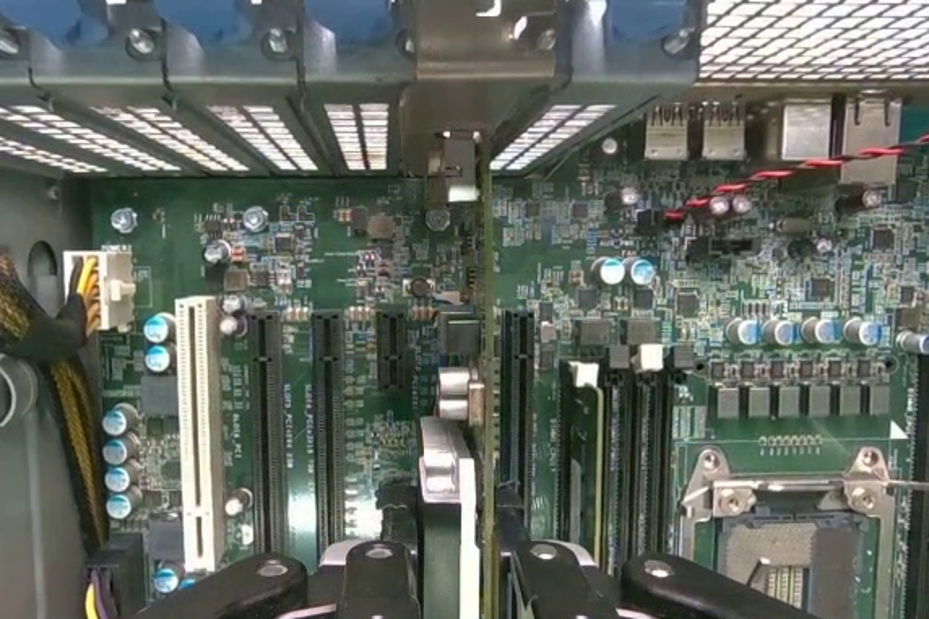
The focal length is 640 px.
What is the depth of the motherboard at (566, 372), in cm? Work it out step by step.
Physical size ≈ 27.3 cm
Opposite edges: (100, 340), (917, 396)
Size in pixels = √((917 − 100)² + (396 − 340)²) = 819 px
Depth = focal length × physical size ÷ size in pixels = 640 × 27.3 ÷ 819 = 21.3 cm
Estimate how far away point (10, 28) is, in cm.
9.3
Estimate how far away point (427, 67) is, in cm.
9.7
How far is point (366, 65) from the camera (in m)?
0.097
